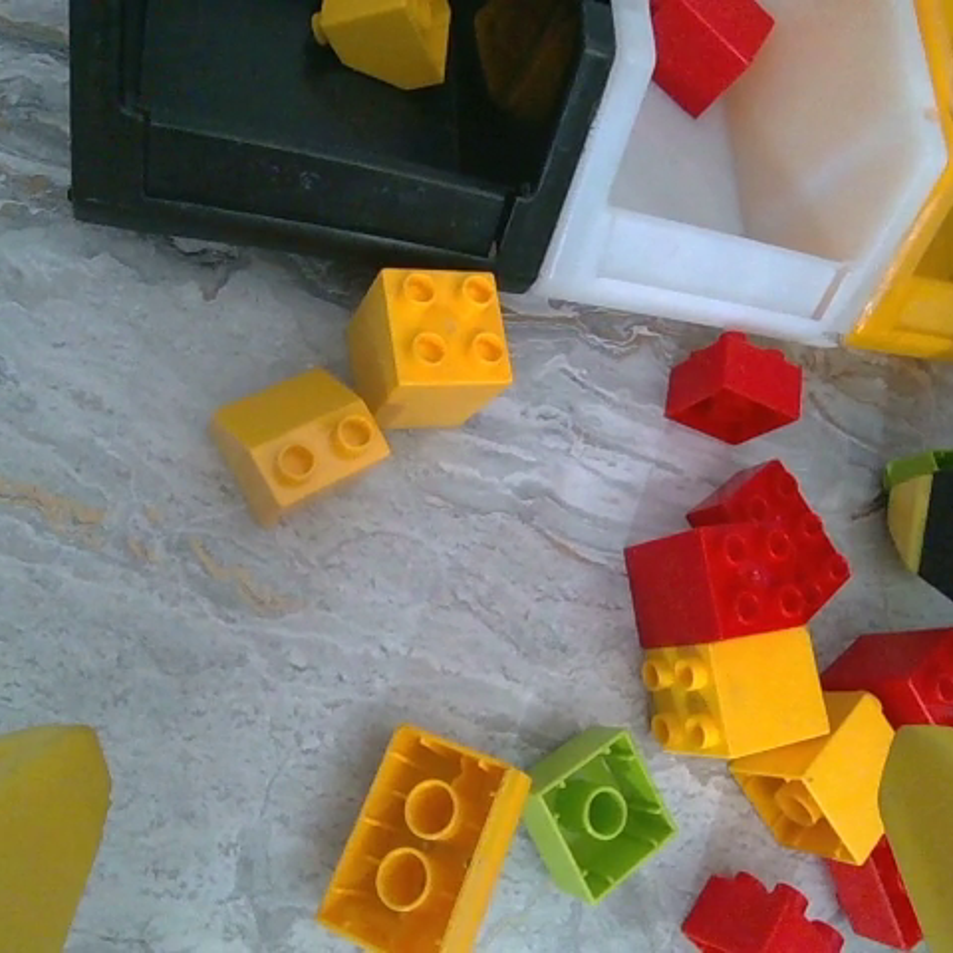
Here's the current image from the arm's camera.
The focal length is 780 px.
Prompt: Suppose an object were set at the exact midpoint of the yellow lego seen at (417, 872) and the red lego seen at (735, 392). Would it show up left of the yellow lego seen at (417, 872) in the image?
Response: No.

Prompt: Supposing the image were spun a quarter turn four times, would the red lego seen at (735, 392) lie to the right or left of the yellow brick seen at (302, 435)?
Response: Right.

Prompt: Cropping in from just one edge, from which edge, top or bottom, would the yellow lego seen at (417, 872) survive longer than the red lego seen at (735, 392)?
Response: Top.

